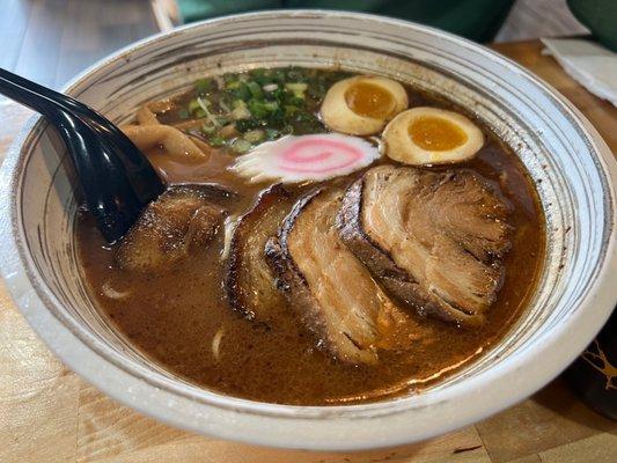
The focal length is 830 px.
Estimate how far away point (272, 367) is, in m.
0.343
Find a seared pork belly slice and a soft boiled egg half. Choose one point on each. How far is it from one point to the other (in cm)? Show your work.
Seared pork belly slice: pixel (327, 279), depth ≈ 35.5 cm
Soft boiled egg half: pixel (431, 137), depth ≈ 45.0 cm
Gap across the image ≈ 9.3 cm
Depth gap = 45.0 − 35.5 = 9.5 cm
Straight-line distance = √(gap across the image² + depth gap²) = √(9.3² + 9.5²) = 13.3 cm
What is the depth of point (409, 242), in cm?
36.6
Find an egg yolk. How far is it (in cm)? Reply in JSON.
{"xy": [435, 133], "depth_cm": 45.1}
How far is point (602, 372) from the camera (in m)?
0.341
